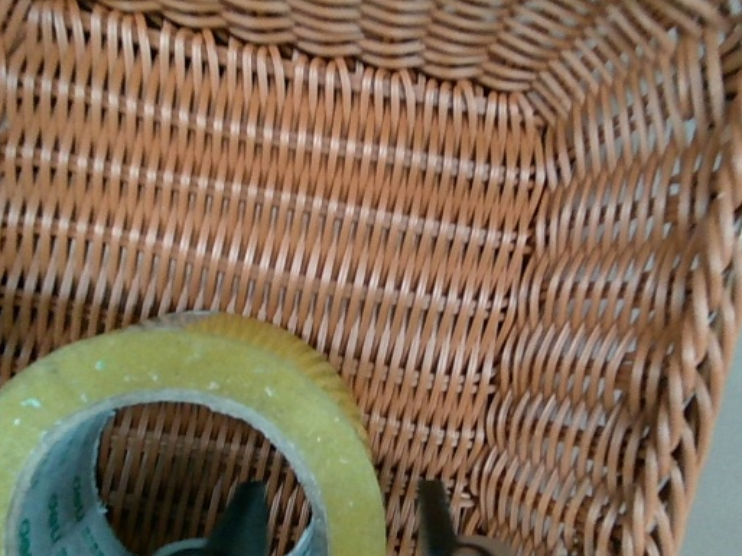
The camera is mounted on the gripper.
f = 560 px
What's the range from the camera to the tape at (186, 355)?
[A] 6 centimetres
[B] 13 centimetres
B
Relative to the gripper, is the tape at (186, 355) on the left?
[A] No
[B] Yes
B
Robot, how far up or down in your own frame do you need to shift to line up with the tape at (186, 355)?
[A] 5 centimetres down
[B] 5 centimetres up
B
